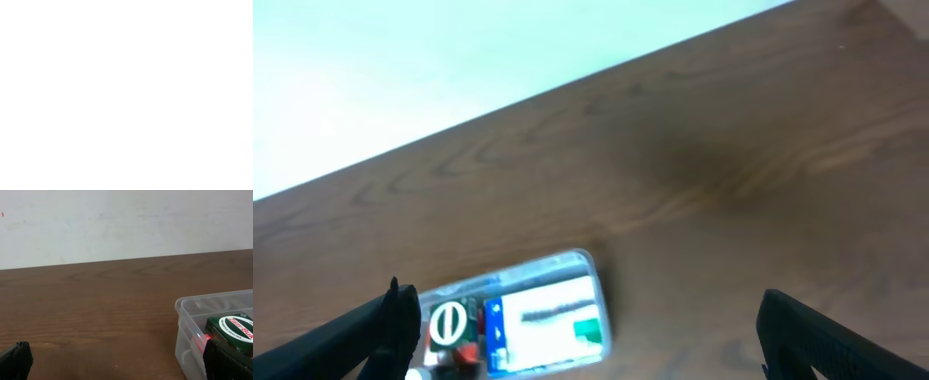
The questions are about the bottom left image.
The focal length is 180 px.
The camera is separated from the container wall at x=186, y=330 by 23.9 cm.
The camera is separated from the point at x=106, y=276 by 52.4 cm.
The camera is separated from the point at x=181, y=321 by 24.5 cm.
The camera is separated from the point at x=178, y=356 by 28.0 cm.
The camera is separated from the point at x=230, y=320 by 27.5 cm.
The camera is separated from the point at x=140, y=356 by 29.1 cm.
